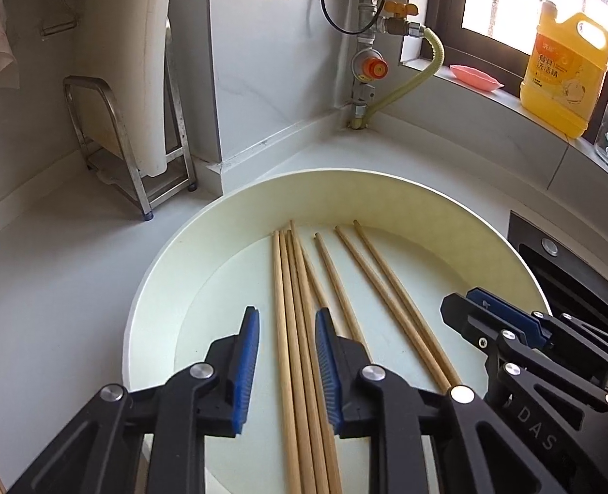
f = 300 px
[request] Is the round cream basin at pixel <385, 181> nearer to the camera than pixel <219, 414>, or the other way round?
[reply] pixel <219, 414>
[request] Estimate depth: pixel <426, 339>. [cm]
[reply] 20.6 cm
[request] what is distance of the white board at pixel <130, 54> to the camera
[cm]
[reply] 18.1 cm
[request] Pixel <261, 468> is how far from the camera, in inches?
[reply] 5.5 in
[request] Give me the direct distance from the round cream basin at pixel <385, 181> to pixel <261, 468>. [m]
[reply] 0.244 m
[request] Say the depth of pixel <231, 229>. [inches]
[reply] 9.2 in
